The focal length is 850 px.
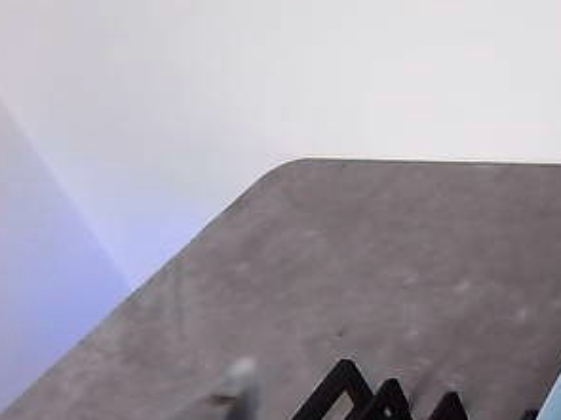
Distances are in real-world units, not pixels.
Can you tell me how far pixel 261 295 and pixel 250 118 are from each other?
1.072 ft

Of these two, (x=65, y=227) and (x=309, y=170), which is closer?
(x=309, y=170)

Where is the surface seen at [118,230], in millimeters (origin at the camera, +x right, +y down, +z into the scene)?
(-286, 38, 1612)

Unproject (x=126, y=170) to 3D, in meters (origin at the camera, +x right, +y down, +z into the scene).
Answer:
(-0.245, -0.064, 1.452)

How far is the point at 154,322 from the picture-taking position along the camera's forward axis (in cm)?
96.4

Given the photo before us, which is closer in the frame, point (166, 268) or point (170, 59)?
point (166, 268)

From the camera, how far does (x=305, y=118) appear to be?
1095mm

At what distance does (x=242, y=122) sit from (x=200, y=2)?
0.571 ft

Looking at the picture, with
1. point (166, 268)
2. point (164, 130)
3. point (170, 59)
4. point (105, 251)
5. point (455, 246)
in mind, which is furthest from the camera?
point (105, 251)

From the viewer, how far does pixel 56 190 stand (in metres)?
1.606

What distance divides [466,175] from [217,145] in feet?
1.411

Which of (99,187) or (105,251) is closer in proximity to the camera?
(99,187)

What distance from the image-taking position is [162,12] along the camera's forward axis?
3.723 ft

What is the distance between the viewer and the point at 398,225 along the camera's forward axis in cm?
91.3

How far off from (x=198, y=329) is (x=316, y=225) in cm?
18.1

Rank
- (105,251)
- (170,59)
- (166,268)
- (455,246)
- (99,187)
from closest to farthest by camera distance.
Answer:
1. (455,246)
2. (166,268)
3. (170,59)
4. (99,187)
5. (105,251)

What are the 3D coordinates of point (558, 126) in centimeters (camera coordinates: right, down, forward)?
(28.2, -8.7, 84.8)

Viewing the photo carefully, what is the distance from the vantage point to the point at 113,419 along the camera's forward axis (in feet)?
2.788

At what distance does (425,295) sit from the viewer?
2.586 ft

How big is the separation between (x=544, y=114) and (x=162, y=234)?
32.74 inches

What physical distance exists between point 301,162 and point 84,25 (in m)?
0.369

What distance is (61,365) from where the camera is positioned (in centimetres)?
97.3

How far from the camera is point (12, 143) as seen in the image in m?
1.549
